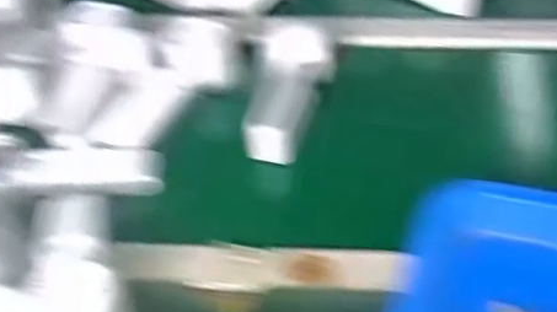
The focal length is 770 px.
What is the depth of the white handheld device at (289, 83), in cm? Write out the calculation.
Opposite edges: (298, 20), (280, 165)
Real size ≈ 14.0 cm
Size in the image = √((298 − 280)² + (165 − 20)²) = 146 px
Distance from the camera = focal length × real size ÷ size in the image = 770 × 14.0 ÷ 146 = 73.8 cm
